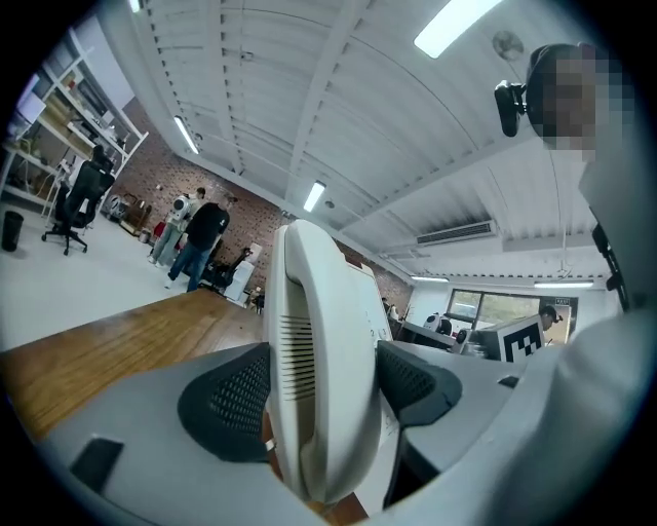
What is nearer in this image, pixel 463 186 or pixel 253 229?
pixel 463 186

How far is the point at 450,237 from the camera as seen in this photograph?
2.104 metres

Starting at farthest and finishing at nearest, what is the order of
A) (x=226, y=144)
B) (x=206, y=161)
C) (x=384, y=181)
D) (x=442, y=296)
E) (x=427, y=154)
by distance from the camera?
(x=442, y=296), (x=206, y=161), (x=226, y=144), (x=384, y=181), (x=427, y=154)

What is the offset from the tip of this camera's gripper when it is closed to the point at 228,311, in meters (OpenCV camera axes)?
(-0.528, 0.214, 0.590)

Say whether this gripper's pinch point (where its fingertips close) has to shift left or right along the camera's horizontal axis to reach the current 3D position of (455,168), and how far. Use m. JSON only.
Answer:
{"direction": "right", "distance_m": 1.393}

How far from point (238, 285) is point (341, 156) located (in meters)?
3.039

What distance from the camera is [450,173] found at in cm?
133.4

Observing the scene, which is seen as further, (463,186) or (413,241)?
(413,241)

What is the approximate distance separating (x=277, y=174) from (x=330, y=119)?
77.07 inches

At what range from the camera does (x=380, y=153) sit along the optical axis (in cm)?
173.2

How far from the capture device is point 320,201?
3.531 metres

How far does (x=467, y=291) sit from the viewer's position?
11.552 ft

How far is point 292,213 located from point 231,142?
212.8cm

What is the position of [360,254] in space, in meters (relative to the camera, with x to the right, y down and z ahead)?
(0.930, -0.178, 4.396)

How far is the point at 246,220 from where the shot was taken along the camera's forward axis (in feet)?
11.355

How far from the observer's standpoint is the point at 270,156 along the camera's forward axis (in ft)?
8.584

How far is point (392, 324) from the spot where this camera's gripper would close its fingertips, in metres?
1.978

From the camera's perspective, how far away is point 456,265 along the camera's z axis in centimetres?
329.0

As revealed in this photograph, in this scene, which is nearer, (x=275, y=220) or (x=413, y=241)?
(x=413, y=241)

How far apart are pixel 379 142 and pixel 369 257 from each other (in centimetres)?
323.8

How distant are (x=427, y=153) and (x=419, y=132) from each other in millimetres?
288

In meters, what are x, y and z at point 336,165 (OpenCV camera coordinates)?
(0.123, -1.533, 2.277)

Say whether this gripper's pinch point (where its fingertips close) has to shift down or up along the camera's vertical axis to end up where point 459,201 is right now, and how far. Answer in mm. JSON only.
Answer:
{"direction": "up", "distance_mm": 894}

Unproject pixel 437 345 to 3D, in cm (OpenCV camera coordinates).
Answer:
(114.0, 89.3, 129.7)

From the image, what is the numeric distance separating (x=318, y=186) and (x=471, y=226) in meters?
2.398

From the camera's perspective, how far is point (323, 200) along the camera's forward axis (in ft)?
11.229

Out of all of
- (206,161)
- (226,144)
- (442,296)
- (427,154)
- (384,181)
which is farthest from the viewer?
(442,296)
